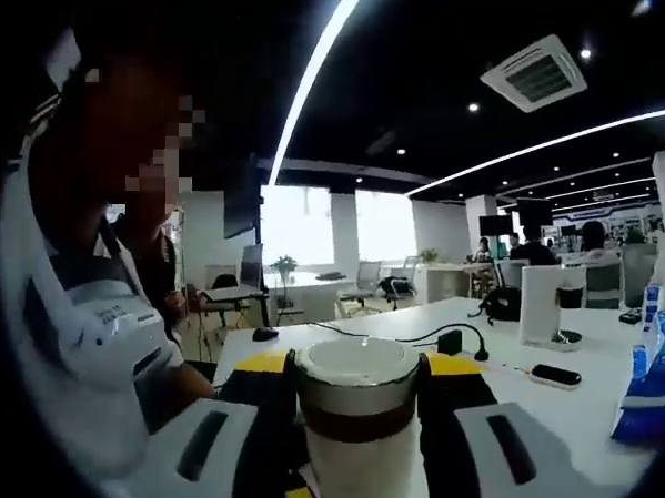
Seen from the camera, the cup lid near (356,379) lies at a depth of 78 mm.
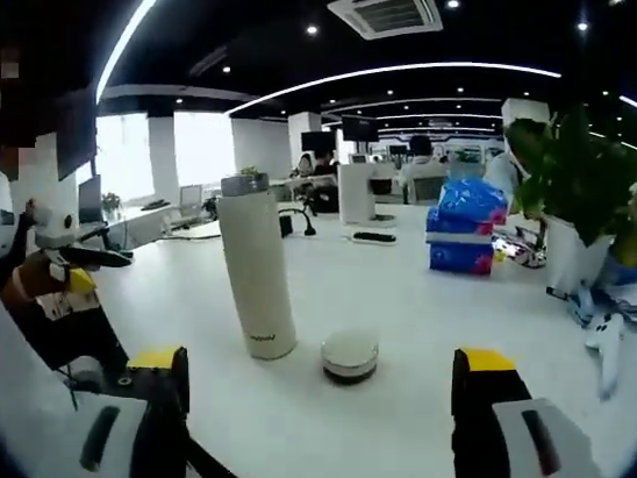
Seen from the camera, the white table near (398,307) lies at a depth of 353 mm.
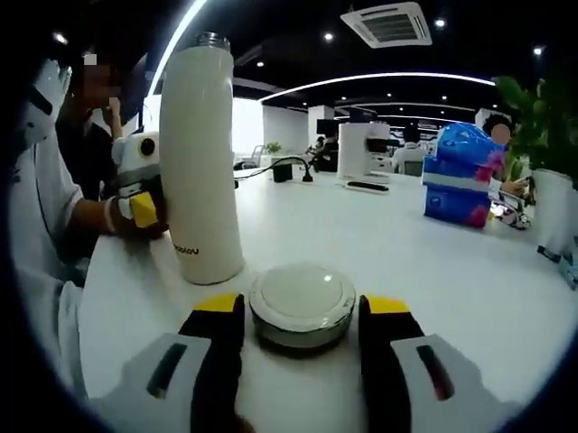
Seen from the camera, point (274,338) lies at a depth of 81 mm.
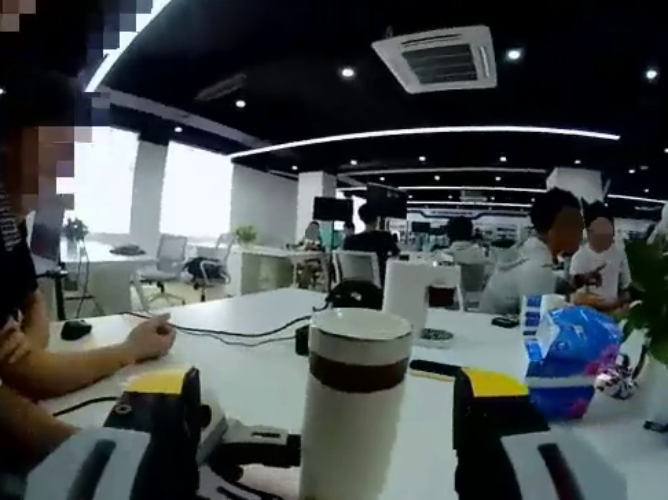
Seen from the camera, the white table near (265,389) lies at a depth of 446 mm.
